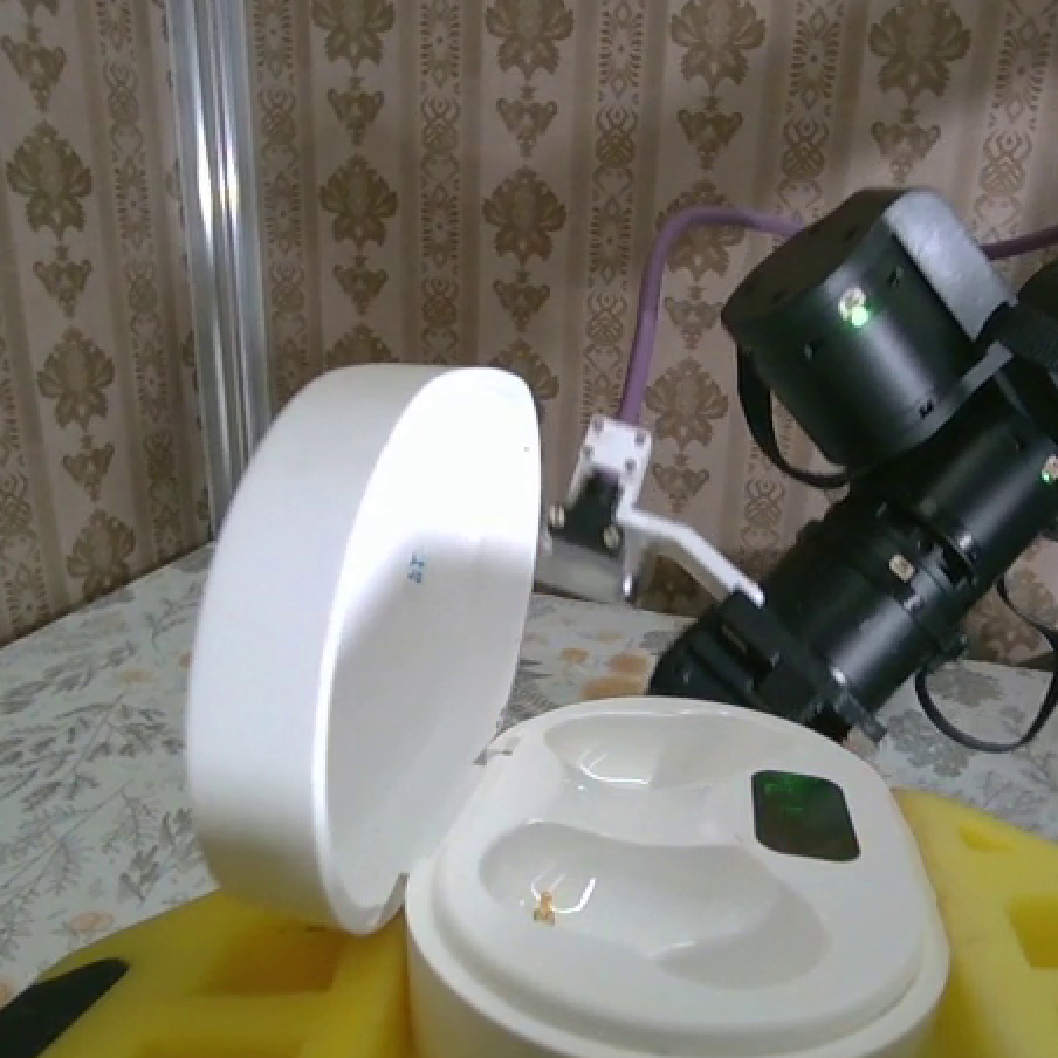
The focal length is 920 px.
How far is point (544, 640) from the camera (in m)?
0.666
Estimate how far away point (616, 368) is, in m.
0.735
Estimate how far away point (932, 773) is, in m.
0.542
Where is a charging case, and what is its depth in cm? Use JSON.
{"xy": [663, 885], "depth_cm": 6.5}
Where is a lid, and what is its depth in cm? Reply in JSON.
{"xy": [314, 815], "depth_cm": 4.9}
